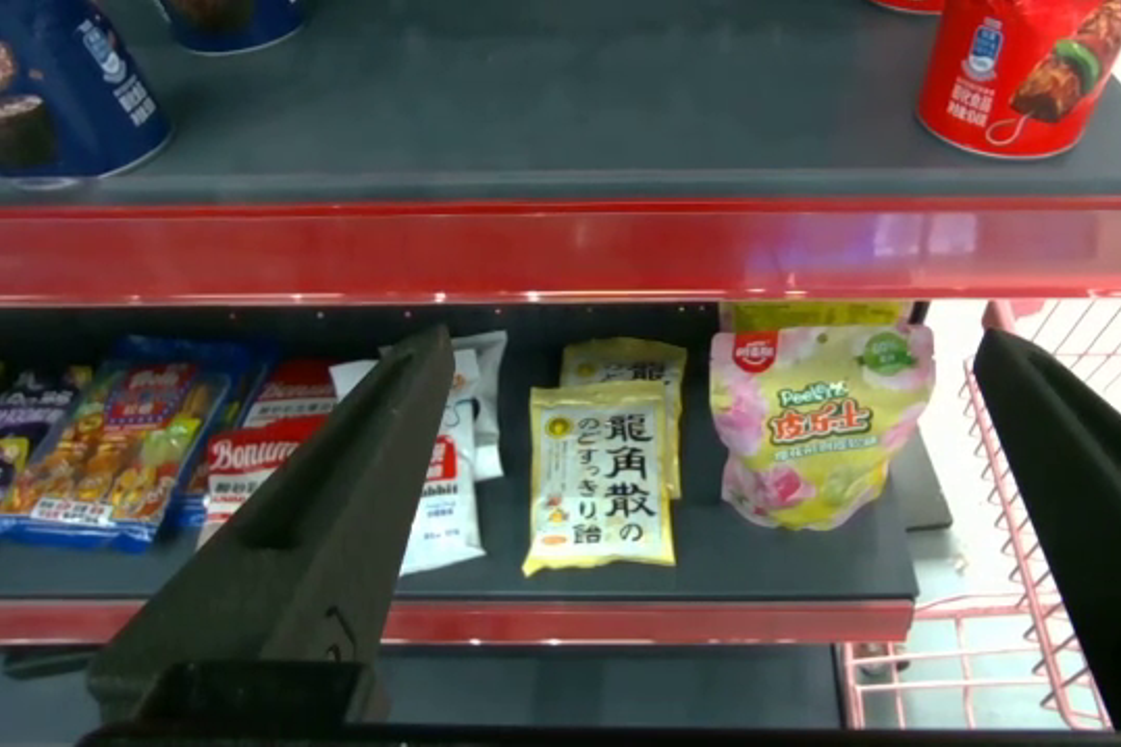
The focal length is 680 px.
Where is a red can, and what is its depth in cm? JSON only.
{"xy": [1024, 57], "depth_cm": 25.1}
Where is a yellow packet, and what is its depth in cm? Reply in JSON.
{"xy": [600, 423], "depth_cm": 67.1}
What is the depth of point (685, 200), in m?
0.27
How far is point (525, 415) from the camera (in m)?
0.72
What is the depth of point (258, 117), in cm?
29.9
